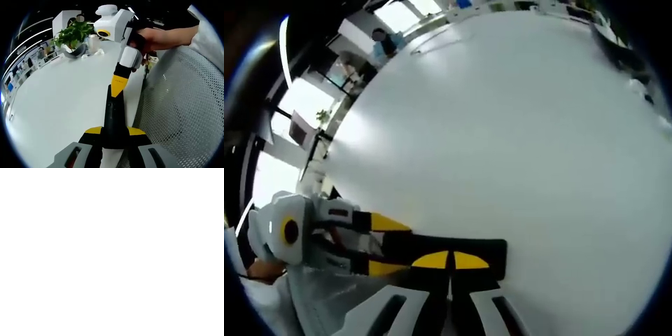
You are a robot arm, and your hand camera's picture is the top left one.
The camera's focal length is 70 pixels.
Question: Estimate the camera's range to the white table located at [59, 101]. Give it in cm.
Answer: 16.7

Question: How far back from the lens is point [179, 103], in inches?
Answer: 3.4

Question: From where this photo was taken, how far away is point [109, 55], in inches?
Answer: 16.8

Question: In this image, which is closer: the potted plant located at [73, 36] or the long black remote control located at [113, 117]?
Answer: long black remote control

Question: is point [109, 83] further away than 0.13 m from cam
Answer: yes

